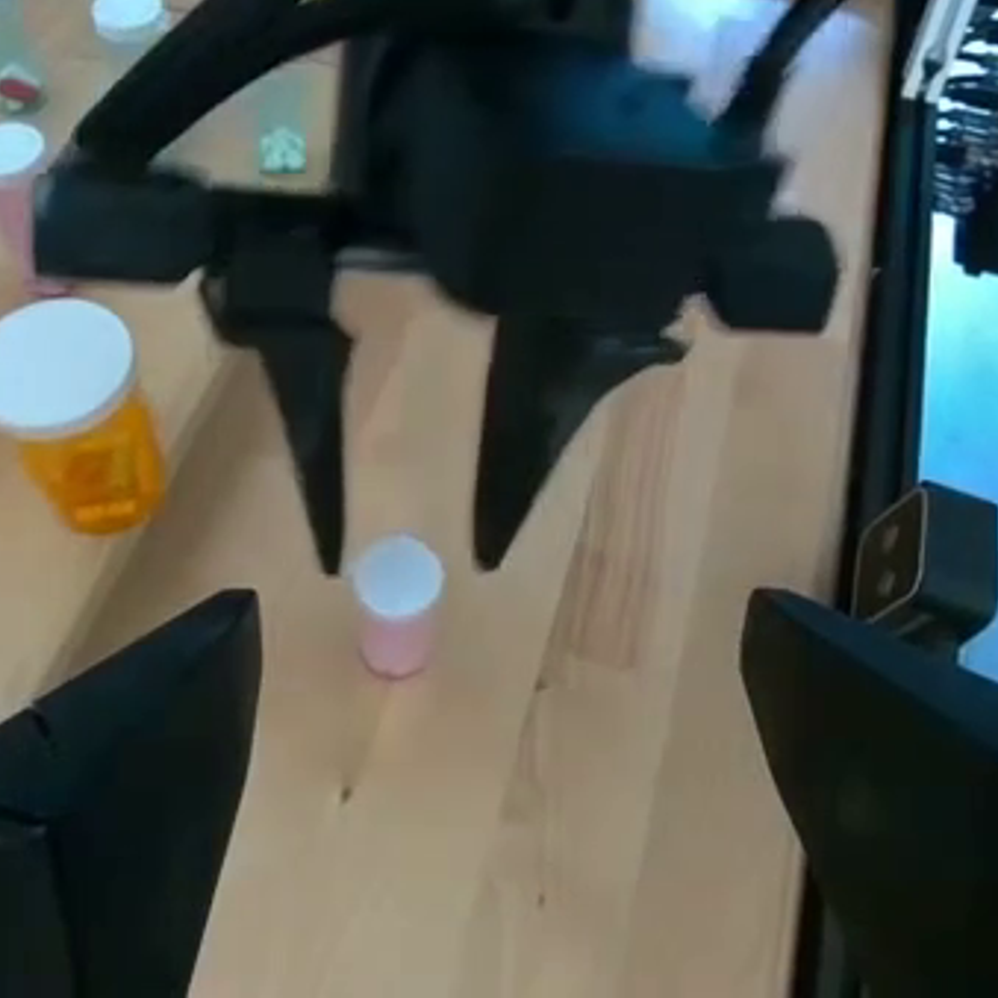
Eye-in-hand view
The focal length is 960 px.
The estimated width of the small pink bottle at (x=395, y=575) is 0.022 m.
